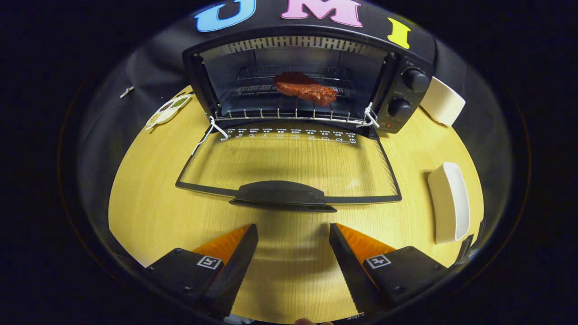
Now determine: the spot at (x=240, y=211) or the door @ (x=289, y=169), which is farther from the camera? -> The door @ (x=289, y=169)
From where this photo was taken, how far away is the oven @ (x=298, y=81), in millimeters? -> 164 mm
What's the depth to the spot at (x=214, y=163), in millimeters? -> 200 mm
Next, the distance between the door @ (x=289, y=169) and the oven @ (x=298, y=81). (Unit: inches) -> 5.4 in
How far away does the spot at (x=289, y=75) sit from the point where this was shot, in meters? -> 0.176 m
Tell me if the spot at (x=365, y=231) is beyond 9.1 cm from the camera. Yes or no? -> Yes
